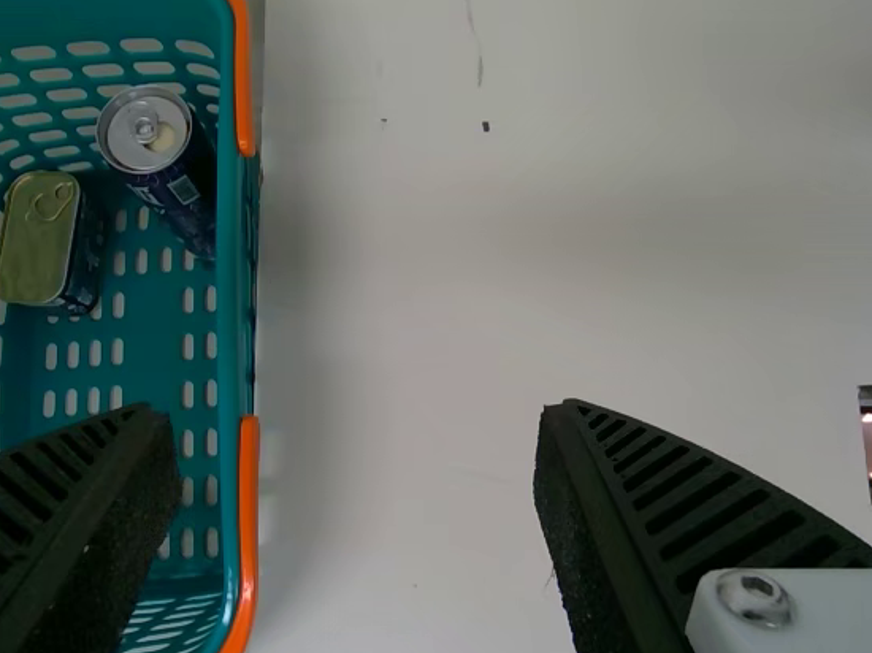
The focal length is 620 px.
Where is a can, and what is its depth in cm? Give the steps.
Position in the image: (152, 141)
Opposite edges: (140, 197), (207, 138)
Span in pixels = √((207 − 140)² + (197 − 138)²) = 89 px
Actual span ≈ 5.1 cm
Distance = focal length × actual span / span in pixels = 620 × 5.1 / 89 = 35.5 cm
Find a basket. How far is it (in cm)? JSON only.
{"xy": [5, 78], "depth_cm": 38.8}
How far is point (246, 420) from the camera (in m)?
0.262
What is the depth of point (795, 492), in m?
0.308
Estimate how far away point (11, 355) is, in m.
0.459
